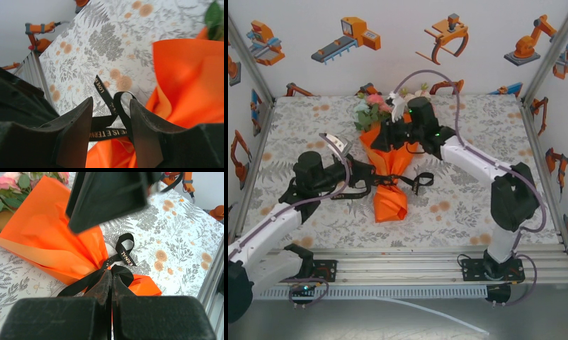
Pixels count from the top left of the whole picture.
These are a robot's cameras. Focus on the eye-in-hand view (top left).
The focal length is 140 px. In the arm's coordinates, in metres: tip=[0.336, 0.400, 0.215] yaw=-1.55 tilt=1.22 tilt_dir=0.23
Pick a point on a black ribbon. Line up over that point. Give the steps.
Black ribbon: pixel (103, 88)
Spot straight below the gripper: (153, 114)
Offset right in the picture ≈ -0.136 m
Offset up in the picture ≈ 0.078 m
Picture right, in the arm's axes = (cos(yaw), sin(yaw)) = (cos(-1.55), sin(-1.55)) = (0.021, -1.000)
Picture up, in the arm's axes = (-sin(yaw), cos(yaw)) = (1.000, 0.021)
Move = offset right × picture right + offset up × picture up = -0.136 × (0.021, -1.000) + 0.078 × (1.000, 0.021) = (0.075, 0.138) m
Goal = tip + move = (0.336, 0.400) + (0.075, 0.138) = (0.411, 0.538) m
Distance to move = √(0.075² + 0.138²) = 0.157 m
Lined up before moving (within 0.02 m)? 0.157 ≥ 0.02, so no
